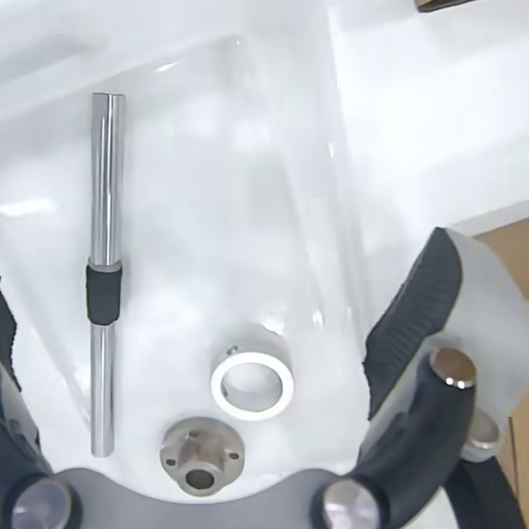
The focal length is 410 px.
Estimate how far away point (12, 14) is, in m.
0.199
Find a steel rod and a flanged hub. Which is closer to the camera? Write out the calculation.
Steel rod: at (104, 188), depth ~ 22.5 cm
Flanged hub: at (199, 456), depth ~ 25.5 cm
Depths: 22.5 < 25.5
Answer: steel rod
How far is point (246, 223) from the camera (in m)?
0.227
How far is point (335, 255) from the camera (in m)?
0.229
